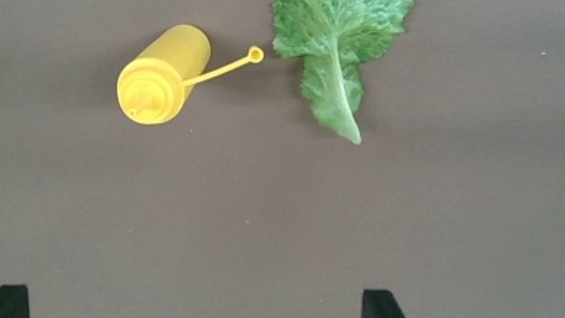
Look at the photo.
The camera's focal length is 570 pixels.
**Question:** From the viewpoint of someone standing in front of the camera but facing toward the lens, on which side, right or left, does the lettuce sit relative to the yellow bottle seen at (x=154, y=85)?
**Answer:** left

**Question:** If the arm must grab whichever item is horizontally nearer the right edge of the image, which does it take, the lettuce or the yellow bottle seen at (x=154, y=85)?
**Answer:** the lettuce

